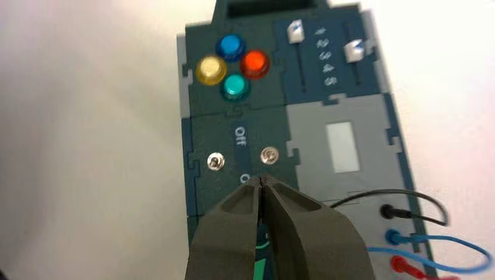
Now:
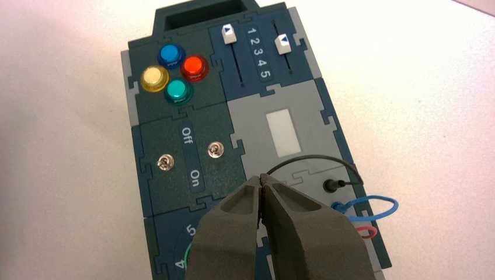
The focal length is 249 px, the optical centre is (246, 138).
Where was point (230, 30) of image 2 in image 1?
[298, 28]
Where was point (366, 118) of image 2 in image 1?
[420, 139]
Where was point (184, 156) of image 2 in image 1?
[235, 157]
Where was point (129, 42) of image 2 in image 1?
[186, 27]
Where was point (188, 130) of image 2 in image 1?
[242, 131]
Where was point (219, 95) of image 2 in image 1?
[278, 98]
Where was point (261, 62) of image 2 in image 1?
[326, 68]
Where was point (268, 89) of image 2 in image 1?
[331, 98]
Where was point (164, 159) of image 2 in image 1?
[214, 158]
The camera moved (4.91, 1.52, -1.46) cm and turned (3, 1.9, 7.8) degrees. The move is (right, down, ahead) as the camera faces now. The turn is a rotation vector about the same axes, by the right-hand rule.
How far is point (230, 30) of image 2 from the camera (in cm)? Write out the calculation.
Same point in image 1: (298, 28)
Lens distortion: small
With the camera's turn undone = (298, 28) rotated by (-3, -1.9, -7.8) degrees = (274, 38)
Shift in x = 274 - 230 = 44 px
Pixels from centre = 274 - 246 = 28 px
Depth = (focal length * move right - pixels from centre * move ahead) / shift = (249 * 4.91 - 28 * (-1.46)) / 44 = (1222.59 - (-40.88)) / 44 = 1263.47 / 44 = 28.7 cm
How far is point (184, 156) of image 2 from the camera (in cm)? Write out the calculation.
Same point in image 1: (235, 157)
Lens distortion: small
With the camera's turn undone = (235, 157) rotated by (-3, -1.9, -7.8) degrees = (230, 172)
Shift in x = 230 - 184 = 46 px
Pixels from centre = 230 - 246 = -16 px
Depth = (focal length * move right - pixels from centre * move ahead) / shift = (249 * 4.91 - (-16) * (-1.46)) / 46 = (1222.59 - 23.36) / 46 = 1199.23 / 46 = 26.1 cm
